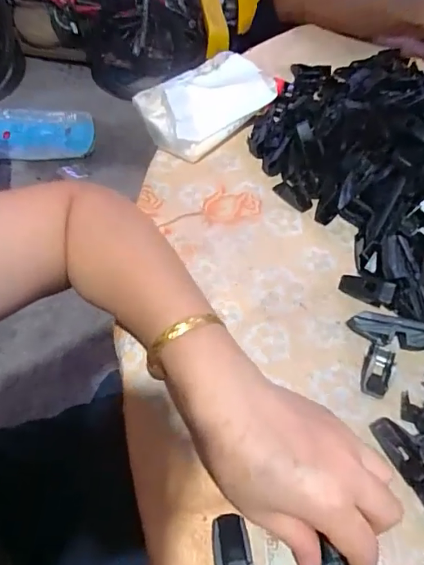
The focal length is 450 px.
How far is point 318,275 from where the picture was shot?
0.387 metres

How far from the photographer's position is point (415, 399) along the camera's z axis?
0.332m

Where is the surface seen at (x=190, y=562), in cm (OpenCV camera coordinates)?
(-1.3, 16.3, 26.7)

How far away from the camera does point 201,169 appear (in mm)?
448

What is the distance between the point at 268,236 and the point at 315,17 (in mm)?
449

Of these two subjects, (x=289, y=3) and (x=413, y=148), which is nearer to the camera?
(x=413, y=148)

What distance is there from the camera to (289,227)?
0.414m

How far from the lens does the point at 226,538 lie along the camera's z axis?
266mm

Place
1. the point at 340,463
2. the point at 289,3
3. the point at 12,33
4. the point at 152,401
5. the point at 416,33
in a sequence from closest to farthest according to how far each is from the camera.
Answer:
the point at 340,463 → the point at 152,401 → the point at 416,33 → the point at 289,3 → the point at 12,33

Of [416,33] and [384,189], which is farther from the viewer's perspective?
[416,33]

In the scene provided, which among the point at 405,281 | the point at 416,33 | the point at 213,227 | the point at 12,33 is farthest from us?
the point at 12,33

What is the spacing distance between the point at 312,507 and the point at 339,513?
1.3 centimetres

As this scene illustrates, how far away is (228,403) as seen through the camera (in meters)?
0.245

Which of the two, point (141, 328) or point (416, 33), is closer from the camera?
point (141, 328)

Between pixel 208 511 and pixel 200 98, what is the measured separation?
0.373 metres

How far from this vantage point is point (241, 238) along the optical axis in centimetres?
39.8

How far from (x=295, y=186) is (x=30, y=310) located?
947mm

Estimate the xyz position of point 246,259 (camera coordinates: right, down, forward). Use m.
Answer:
(0.029, -0.021, 0.387)

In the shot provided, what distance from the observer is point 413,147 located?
41.0cm

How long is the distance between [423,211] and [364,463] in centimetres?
24.5

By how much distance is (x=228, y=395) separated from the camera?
9.74 inches

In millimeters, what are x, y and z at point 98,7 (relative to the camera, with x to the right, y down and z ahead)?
(-402, -971, 1511)

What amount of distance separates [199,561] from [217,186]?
0.306m
